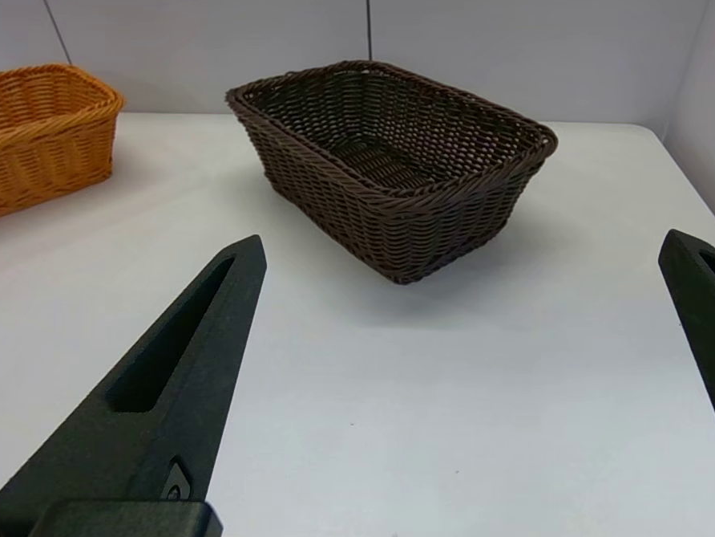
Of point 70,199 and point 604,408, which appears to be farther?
point 70,199

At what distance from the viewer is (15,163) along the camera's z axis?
522 mm

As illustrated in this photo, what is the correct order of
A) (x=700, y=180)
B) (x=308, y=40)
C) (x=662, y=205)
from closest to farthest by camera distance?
(x=662, y=205) < (x=700, y=180) < (x=308, y=40)

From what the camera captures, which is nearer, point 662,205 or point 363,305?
point 363,305

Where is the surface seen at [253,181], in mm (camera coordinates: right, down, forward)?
(-110, -93, 574)

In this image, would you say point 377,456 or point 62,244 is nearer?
point 377,456

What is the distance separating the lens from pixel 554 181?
531 millimetres

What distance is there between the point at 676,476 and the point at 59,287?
1.559ft

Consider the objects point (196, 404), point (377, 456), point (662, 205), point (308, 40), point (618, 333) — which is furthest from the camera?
point (308, 40)

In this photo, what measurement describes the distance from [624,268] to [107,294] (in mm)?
430

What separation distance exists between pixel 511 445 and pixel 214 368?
0.26 m

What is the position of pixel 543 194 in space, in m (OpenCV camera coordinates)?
(0.191, -0.076, 0.513)

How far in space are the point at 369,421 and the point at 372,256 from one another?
14.5 cm

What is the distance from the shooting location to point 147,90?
716 mm

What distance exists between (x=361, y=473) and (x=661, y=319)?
25.0cm

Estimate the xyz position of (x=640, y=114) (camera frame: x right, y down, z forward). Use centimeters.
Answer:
(36.3, -19.8, 62.7)

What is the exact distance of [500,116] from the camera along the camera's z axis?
45.5 cm

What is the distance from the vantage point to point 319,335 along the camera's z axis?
389 millimetres

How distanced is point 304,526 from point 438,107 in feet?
1.31

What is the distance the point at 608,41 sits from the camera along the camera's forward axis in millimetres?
580

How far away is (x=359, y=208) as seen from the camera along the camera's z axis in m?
0.39

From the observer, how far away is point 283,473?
30.5cm

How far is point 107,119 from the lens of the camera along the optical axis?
0.55m
